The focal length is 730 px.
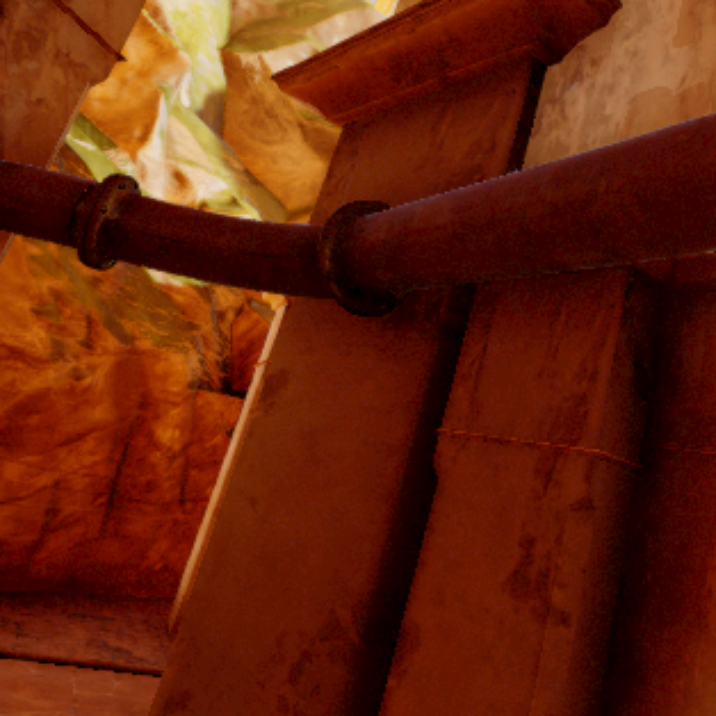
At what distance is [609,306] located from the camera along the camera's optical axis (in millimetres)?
3222

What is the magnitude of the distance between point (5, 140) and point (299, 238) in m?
2.87

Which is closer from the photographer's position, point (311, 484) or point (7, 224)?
point (311, 484)

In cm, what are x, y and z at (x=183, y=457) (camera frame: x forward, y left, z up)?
(1472, 303, -166)

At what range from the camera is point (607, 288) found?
326 centimetres

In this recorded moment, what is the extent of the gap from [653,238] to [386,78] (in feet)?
12.5

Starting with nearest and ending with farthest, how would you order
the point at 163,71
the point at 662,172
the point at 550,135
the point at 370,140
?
the point at 662,172 < the point at 550,135 < the point at 370,140 < the point at 163,71

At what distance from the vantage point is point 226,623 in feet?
17.7

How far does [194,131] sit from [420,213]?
573 inches

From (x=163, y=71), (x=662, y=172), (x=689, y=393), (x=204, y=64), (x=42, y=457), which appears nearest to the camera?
(x=662, y=172)

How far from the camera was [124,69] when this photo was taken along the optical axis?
15.4 m

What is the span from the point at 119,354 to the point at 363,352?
9.09 metres

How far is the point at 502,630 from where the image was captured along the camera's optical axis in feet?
10.6

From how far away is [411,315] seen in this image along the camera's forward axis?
4846 millimetres

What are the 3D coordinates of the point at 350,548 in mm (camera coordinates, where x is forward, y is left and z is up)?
(4600, 0, -1075)

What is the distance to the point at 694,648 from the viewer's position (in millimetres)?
2803

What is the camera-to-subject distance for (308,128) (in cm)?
2165

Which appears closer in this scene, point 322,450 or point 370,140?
point 322,450

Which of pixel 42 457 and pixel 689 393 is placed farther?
pixel 42 457

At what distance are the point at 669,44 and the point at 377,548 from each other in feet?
11.1

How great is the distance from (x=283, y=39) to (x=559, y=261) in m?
21.0

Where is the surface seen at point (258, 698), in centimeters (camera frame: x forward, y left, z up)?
(484, 51, -194)

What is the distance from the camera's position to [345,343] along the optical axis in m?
5.37
